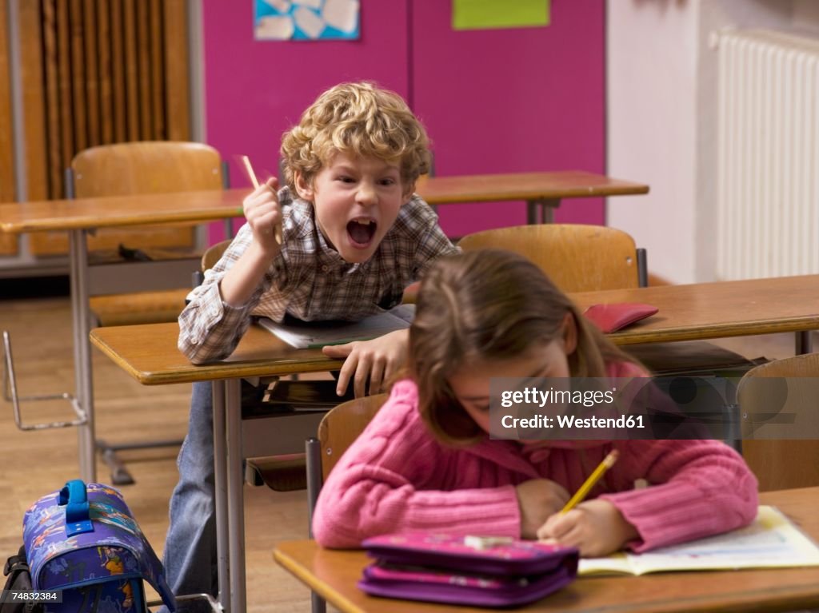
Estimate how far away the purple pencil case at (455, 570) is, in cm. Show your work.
Edge pixels: (371, 563), (575, 579)
True size ≈ 24.4 cm
Apparent size = √((575 − 371)² + (579 − 563)²) = 205 px
Focal length ≈ 3080 px
Depth = focal length × true size ÷ apparent size = 3080 × 24.4 ÷ 205 = 366.6 cm
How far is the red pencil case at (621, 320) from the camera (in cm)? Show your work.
Edge pixels: (584, 315), (657, 311)
True size ≈ 11.9 cm
Apparent size = √((657 − 584)² + (315 − 311)²) = 73 px
Depth = focal length × true size ÷ apparent size = 3080 × 11.9 ÷ 73 = 502.1 cm
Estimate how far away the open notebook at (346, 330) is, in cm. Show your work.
Edge pixels: (260, 326), (413, 312)
True size ≈ 24.9 cm
Apparent size = √((413 − 260)² + (326 − 312)²) = 154 px
Depth = focal length × true size ÷ apparent size = 3080 × 24.9 ÷ 154 = 498.0 cm
